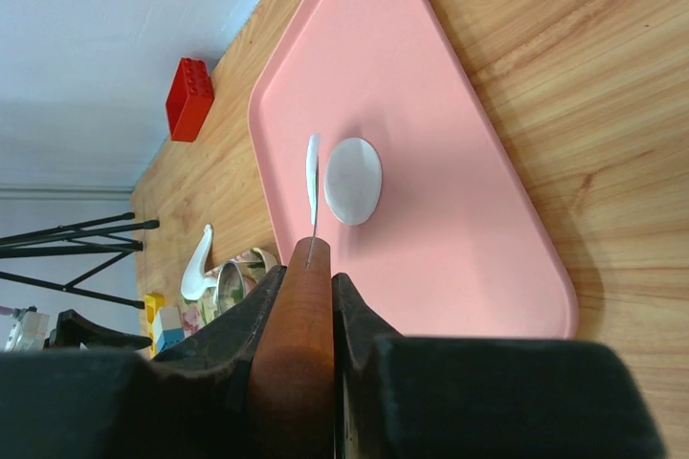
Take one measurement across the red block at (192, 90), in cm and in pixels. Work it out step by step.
Actual size ≈ 11.6 cm
Edges: (176, 141), (202, 61)
Apparent size = √((202 - 176)² + (141 - 61)²) = 84 px
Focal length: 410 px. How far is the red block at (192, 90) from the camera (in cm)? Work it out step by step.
Distance = focal length × actual size / apparent size = 410 × 11.6 / 84 = 56.6 cm
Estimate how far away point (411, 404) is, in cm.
3.6
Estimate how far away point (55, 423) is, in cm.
3.5
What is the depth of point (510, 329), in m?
0.20
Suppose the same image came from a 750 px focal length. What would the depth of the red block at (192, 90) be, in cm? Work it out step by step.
Distance = focal length × actual size / apparent size = 750 × 11.6 / 84 = 103.6 cm
